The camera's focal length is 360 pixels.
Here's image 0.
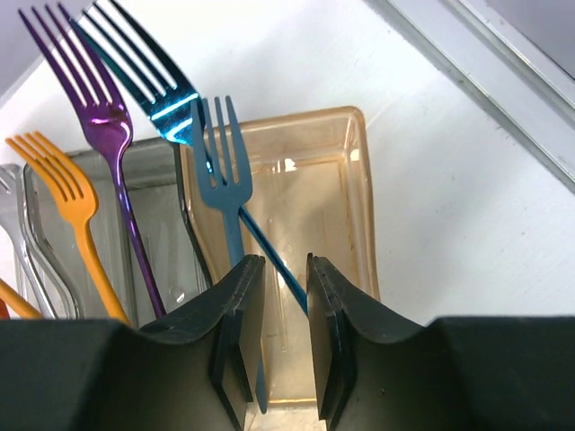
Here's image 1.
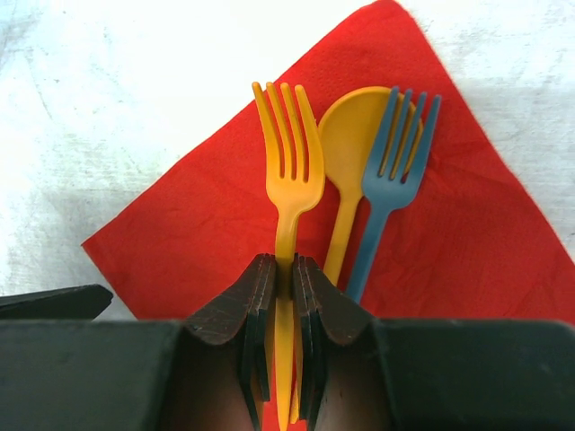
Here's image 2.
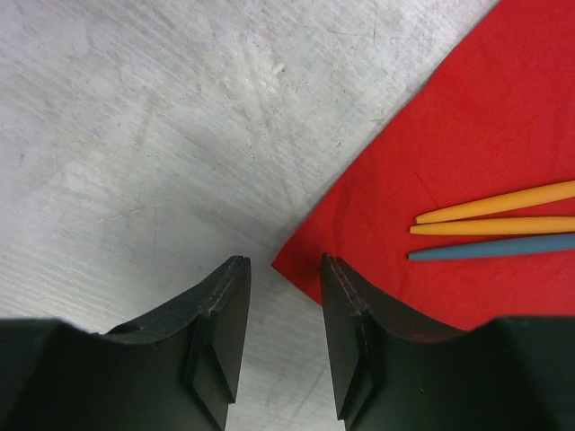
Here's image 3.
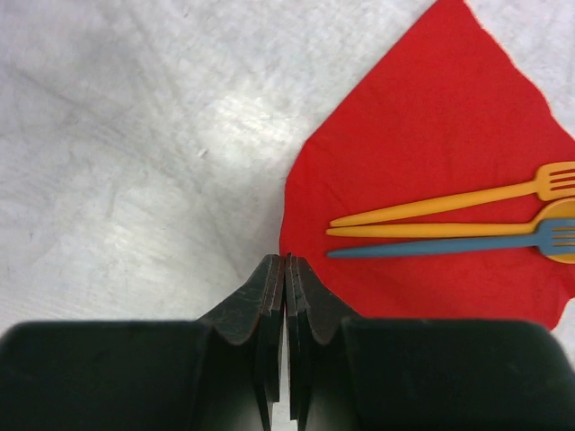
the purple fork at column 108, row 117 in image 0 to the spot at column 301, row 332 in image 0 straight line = 6.0 inches
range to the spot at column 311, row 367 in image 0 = 8.2 inches
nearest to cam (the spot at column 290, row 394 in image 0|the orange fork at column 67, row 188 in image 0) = the orange fork at column 67, row 188 in image 0
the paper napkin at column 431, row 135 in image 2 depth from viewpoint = 6.1 inches
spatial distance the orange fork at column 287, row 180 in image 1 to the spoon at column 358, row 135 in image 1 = 1.4 inches
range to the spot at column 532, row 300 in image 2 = 7.4 inches
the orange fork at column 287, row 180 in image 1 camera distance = 5.1 inches
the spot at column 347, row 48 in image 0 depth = 8.4 inches
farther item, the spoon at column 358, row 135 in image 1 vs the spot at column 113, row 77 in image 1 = the spot at column 113, row 77 in image 1
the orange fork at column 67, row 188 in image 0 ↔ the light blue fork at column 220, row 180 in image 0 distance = 3.2 inches
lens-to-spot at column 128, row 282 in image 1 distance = 7.9 inches
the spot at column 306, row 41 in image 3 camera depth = 7.6 inches
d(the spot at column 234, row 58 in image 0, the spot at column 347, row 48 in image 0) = 2.8 inches
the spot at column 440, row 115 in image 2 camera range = 6.1 inches
